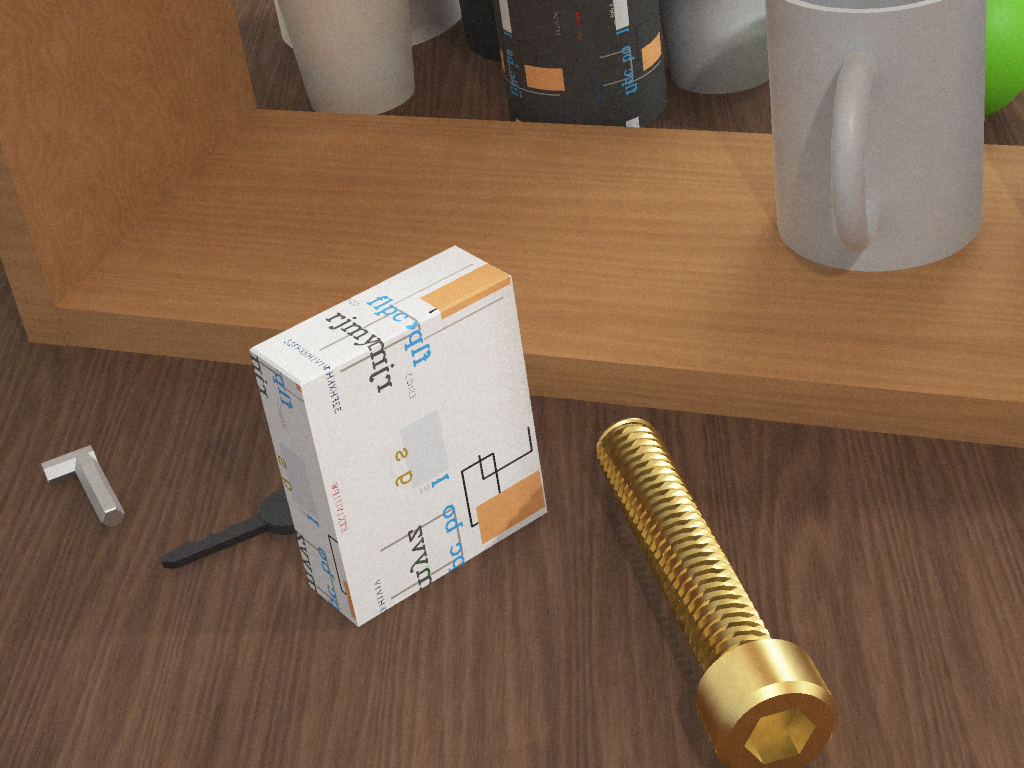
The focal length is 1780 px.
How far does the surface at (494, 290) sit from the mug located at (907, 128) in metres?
0.16 m.
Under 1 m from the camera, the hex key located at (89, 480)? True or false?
True.
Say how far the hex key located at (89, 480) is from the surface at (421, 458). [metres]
0.13 m.
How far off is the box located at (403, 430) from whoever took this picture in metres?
0.48 m.
